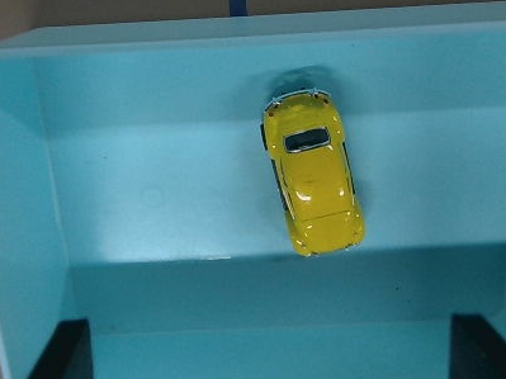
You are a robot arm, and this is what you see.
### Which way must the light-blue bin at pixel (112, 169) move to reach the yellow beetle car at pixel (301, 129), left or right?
right

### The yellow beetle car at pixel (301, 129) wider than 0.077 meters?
no

